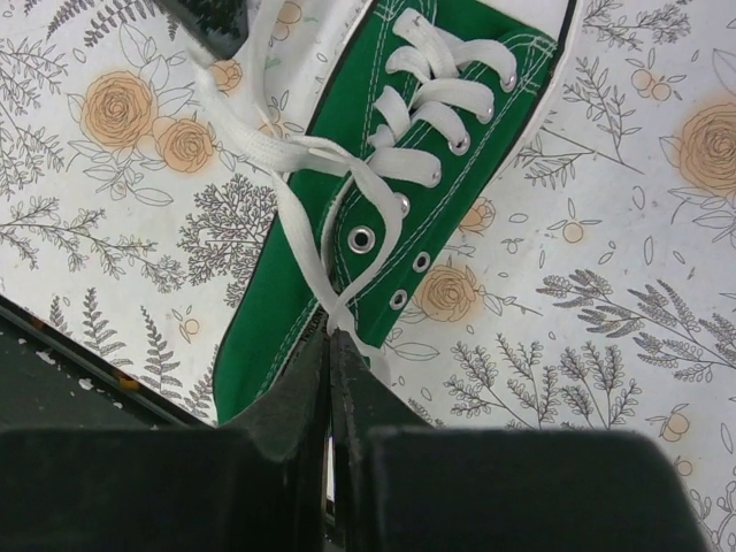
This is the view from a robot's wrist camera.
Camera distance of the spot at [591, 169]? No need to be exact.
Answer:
around 239 millimetres
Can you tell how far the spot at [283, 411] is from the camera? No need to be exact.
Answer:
around 86 millimetres
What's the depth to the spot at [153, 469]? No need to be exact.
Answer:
around 31 millimetres
